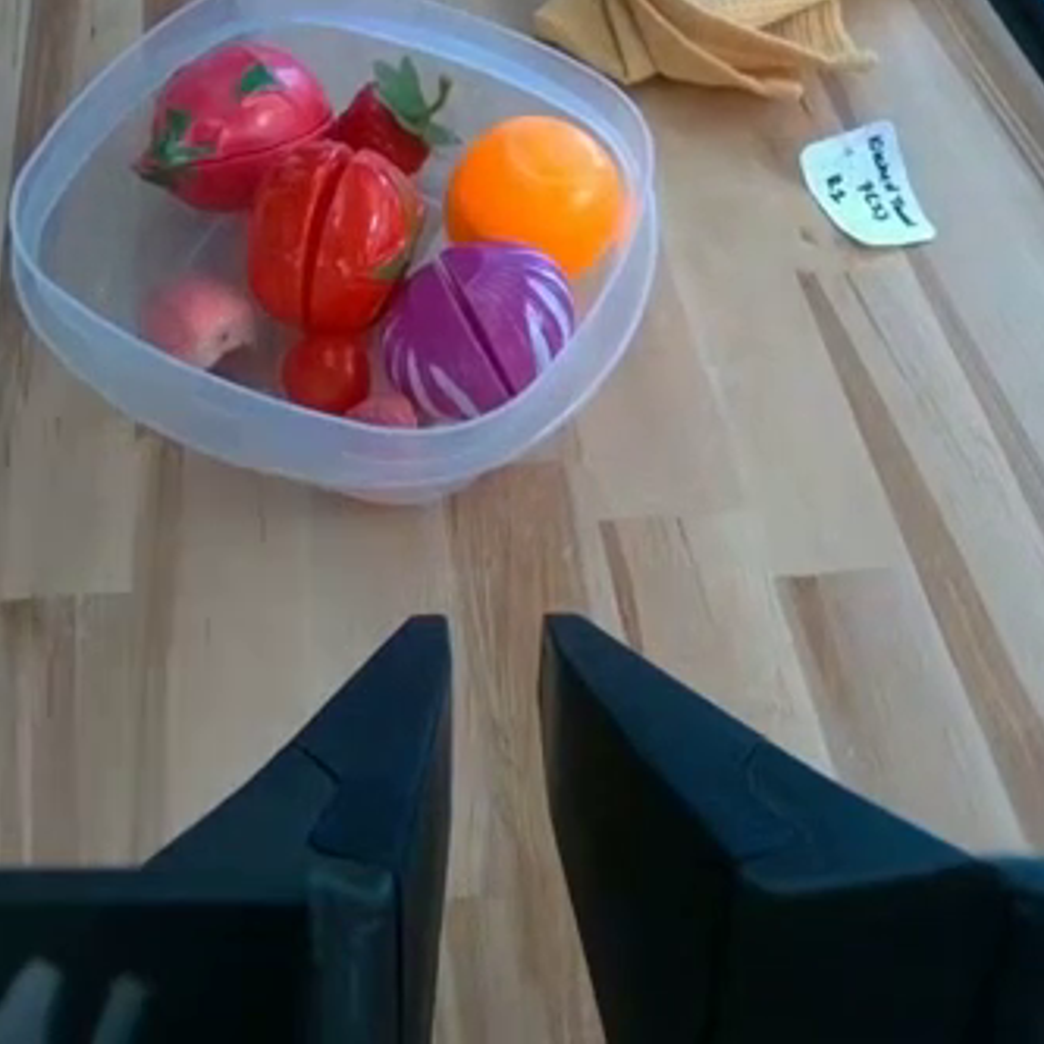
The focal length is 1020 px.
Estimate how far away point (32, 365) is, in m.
0.313
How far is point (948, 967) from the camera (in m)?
0.039
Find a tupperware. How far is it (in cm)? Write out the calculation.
Position in the image: (111, 239)
Opposite edges: (44, 136), (630, 332)
Apparent size = sqrt((630 - 44)^2 + (332 - 136)^2) = 618 px
Real size: about 19.8 cm
Depth = focal length * real size / apparent size = 1020 * 19.8 / 618 = 32.7 cm
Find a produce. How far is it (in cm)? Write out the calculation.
Position in the image: (478, 324)
Opposite edges: (404, 395), (544, 255)
Apparent size = sqrt((544 - 404)^2 + (395 - 255)^2) = 198 px
Real size: about 5.5 cm
Depth = focal length * real size / apparent size = 1020 * 5.5 / 198 = 28.3 cm
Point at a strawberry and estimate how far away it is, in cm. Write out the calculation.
Position in the image: (387, 123)
Opposite edges: (358, 91), (456, 140)
Apparent size = sqrt((456 - 358)^2 + (140 - 91)^2) = 110 px
Real size: about 3.4 cm
Depth = focal length * real size / apparent size = 1020 * 3.4 / 110 = 31.5 cm
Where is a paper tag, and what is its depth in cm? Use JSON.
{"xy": [854, 170], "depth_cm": 38.5}
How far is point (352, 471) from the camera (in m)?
0.283
